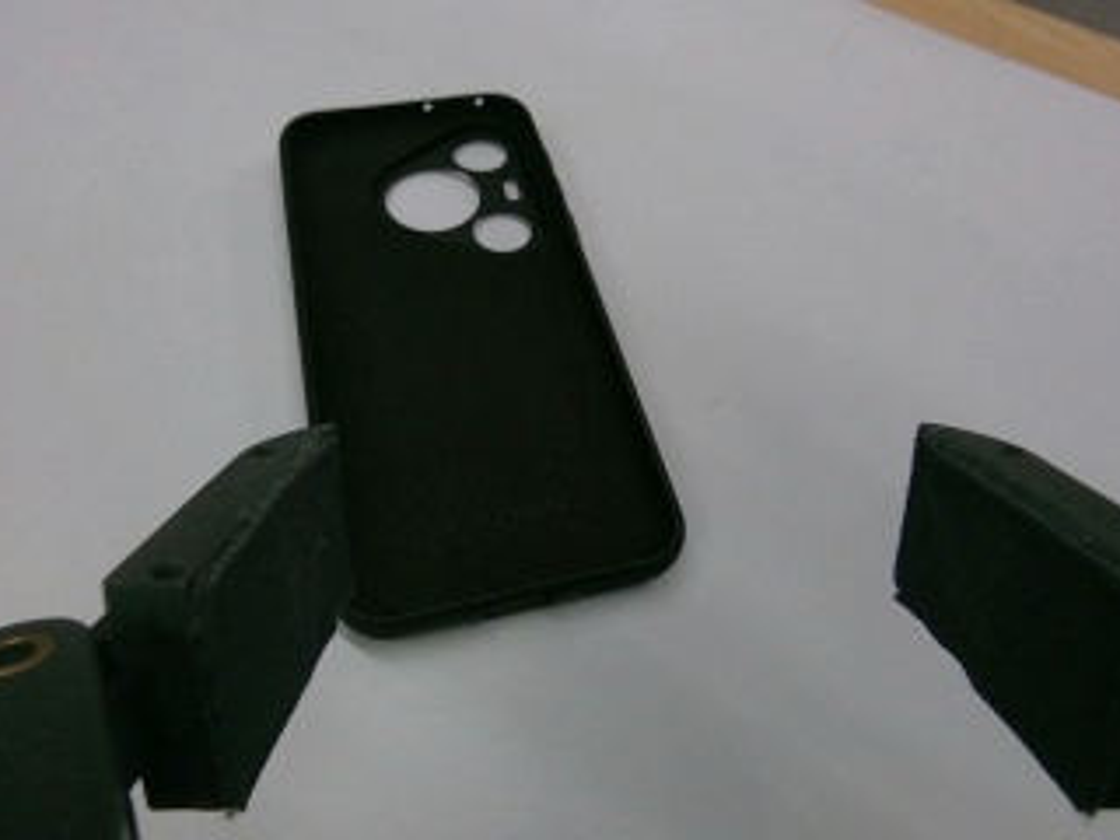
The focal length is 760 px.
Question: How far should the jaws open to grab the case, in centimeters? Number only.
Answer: 8.0

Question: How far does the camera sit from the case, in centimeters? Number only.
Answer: 17.7

